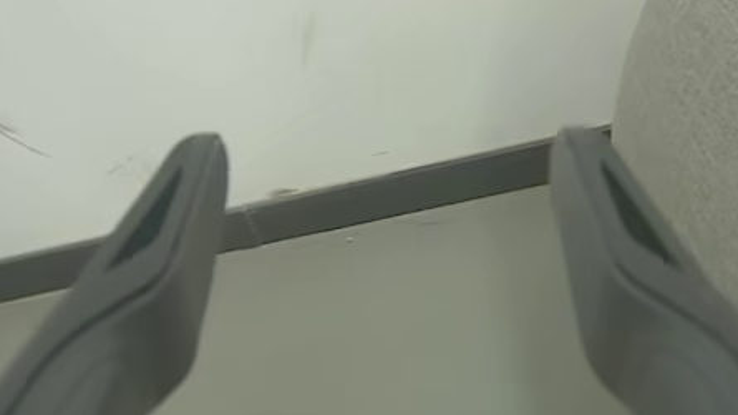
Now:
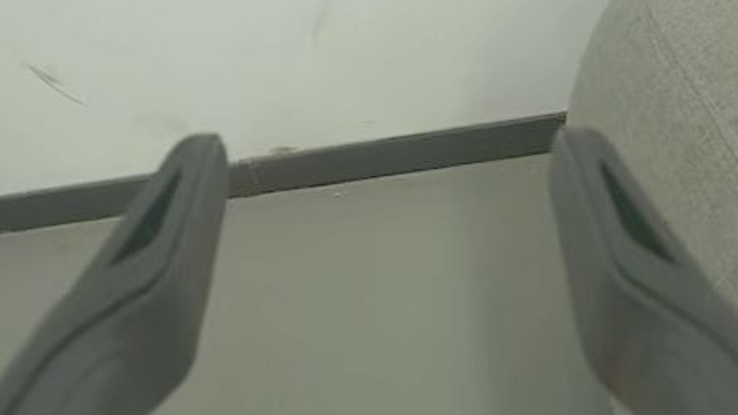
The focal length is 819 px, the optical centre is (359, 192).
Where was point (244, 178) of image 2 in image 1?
[240, 226]
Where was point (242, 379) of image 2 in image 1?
out of view
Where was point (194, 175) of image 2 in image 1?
on the gripper
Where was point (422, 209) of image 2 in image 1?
[440, 250]
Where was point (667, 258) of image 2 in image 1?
on the gripper
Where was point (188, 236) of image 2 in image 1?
on the gripper
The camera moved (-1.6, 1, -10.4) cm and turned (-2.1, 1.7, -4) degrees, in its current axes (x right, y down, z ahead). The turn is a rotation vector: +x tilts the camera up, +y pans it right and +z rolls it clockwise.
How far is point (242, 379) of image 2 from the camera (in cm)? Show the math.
Match in image 1: out of view, so can't triangulate
Depth by eye ≈ 70.6 cm
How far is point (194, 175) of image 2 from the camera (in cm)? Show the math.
Match in image 1: it moves with the camera, so can't triangulate
Depth by eye ≈ 10.3 cm
